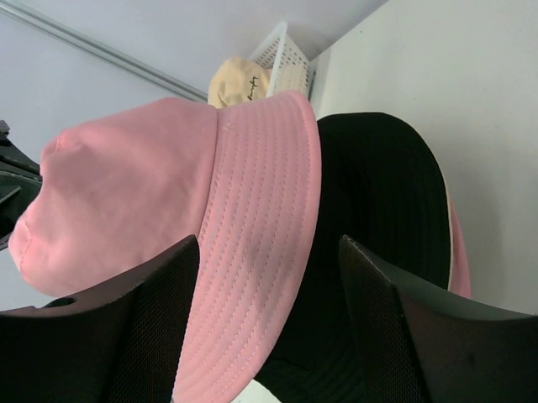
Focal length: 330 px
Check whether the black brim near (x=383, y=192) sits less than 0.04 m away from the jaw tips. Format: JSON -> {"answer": false}
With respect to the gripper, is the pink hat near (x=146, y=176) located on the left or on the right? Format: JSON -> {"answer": "left"}
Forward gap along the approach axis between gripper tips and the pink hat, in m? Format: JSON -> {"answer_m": 0.048}
